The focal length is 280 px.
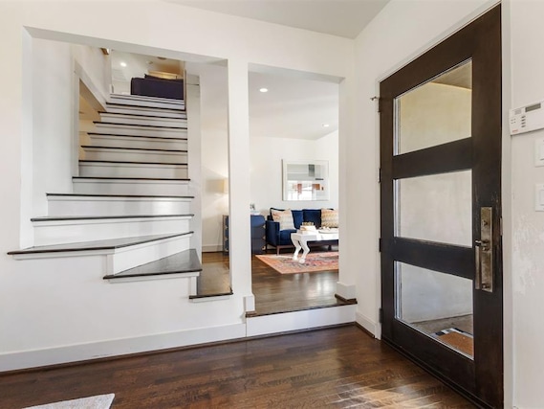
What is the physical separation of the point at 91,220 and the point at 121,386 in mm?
1285

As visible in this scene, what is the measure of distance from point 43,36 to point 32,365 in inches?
87.3

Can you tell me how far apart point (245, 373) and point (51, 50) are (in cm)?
309

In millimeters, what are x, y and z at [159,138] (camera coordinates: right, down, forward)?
(-1450, -853, 3737)

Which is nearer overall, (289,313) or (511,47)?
(511,47)

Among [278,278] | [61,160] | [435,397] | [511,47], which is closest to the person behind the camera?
[511,47]

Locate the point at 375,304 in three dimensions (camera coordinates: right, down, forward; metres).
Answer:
(0.85, 0.81, 2.29)

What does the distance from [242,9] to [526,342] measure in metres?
2.71

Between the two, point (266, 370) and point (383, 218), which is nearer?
point (266, 370)

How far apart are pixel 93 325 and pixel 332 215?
16.3ft

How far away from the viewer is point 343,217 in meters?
2.67

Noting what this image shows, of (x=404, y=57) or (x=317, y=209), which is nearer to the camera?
(x=404, y=57)

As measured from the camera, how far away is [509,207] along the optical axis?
1308 millimetres

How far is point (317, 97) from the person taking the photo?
4233mm

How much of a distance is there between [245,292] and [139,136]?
2598mm

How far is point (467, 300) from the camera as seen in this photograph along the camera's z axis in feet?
5.18

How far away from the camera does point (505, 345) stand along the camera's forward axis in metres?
1.32

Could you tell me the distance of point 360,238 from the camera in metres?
2.49

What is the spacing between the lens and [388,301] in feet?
7.06

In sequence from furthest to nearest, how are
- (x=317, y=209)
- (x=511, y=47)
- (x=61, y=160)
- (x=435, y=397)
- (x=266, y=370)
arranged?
1. (x=317, y=209)
2. (x=61, y=160)
3. (x=266, y=370)
4. (x=435, y=397)
5. (x=511, y=47)

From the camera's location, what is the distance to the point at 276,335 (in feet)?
7.62

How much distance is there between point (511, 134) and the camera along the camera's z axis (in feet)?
4.21

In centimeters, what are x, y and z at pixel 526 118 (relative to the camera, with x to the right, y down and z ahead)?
(112, -38, 121)
